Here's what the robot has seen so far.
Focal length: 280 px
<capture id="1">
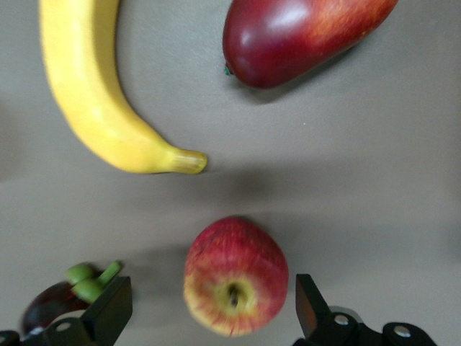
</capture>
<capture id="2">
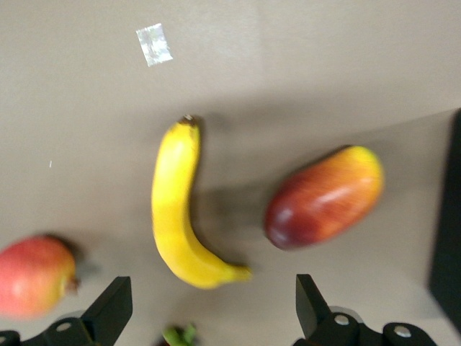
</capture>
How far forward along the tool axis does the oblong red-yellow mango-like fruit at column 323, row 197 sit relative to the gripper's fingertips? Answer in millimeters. 77 millimeters
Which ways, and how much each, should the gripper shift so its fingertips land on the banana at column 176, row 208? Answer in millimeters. 42 millimeters to the left, then 23 millimeters up, then 100 millimeters forward
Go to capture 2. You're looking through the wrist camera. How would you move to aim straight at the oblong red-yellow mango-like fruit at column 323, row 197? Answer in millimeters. 88 millimeters to the right, then 38 millimeters up
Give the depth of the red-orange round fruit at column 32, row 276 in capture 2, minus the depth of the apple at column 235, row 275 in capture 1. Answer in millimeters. 90 millimeters
